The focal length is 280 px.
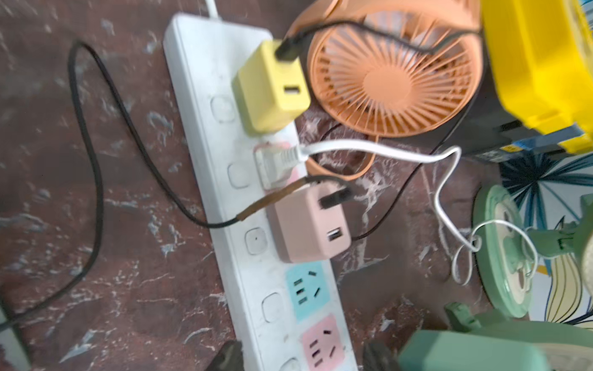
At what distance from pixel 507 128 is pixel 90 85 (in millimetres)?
368

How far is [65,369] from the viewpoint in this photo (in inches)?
5.65

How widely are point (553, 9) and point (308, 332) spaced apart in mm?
292

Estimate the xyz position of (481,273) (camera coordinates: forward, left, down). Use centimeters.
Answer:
(44.6, -29.6, 13.1)

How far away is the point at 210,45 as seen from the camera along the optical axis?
0.193 metres

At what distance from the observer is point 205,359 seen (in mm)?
184

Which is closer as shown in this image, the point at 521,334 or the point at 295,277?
the point at 295,277

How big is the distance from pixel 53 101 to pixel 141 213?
7.4 centimetres

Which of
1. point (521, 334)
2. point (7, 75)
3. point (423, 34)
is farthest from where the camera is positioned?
point (521, 334)

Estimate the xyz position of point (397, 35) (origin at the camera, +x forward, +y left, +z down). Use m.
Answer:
(0.197, -0.070, -0.097)

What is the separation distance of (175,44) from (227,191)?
9.4cm

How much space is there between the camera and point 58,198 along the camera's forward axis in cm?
15.4

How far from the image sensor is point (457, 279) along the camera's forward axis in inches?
15.83

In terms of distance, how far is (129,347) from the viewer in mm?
161

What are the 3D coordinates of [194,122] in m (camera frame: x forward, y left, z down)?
(0.184, 0.065, -0.038)

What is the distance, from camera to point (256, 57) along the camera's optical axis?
16.9cm

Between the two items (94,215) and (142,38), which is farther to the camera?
(142,38)

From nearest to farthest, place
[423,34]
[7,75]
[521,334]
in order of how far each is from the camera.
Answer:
[7,75] < [423,34] < [521,334]

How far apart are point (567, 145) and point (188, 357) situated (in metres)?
0.500

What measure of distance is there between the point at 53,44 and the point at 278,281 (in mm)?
188

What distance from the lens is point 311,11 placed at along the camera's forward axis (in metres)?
0.226

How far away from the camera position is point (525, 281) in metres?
0.497

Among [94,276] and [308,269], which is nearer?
[94,276]
